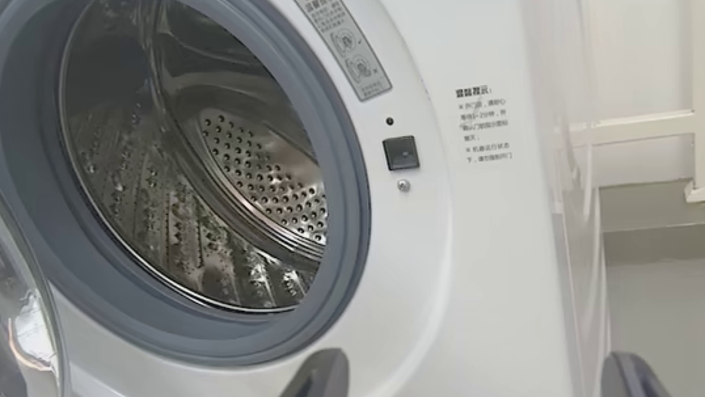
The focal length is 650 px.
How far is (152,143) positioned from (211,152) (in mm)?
68

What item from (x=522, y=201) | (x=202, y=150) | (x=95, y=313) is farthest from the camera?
(x=202, y=150)

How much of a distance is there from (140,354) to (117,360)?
0.027 meters

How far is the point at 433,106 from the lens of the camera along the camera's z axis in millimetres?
385

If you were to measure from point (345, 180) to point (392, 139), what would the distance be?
0.044m

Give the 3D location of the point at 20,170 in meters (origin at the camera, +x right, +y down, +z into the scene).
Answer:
(-0.253, -0.019, 0.540)

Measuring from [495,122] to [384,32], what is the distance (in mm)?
83

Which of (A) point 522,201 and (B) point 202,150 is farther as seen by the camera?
(B) point 202,150

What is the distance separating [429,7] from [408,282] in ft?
0.599

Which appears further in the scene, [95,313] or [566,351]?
[95,313]

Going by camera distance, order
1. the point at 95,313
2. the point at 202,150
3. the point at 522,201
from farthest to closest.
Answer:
the point at 202,150, the point at 95,313, the point at 522,201

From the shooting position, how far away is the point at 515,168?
0.367m

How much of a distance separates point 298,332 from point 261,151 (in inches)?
13.92

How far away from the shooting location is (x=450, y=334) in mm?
425

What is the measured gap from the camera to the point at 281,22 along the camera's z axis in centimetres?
40.9

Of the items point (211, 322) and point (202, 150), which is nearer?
point (211, 322)

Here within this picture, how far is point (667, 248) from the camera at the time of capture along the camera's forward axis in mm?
1021

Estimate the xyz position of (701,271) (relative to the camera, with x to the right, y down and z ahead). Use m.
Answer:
(0.560, 0.115, 0.970)

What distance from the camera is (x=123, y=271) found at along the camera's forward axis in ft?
1.948

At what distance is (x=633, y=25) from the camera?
1.039 metres

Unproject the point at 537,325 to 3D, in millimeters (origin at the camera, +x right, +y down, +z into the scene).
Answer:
(118, 81, 399)

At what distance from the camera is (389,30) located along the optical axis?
37.9 cm

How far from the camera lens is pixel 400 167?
1.347ft
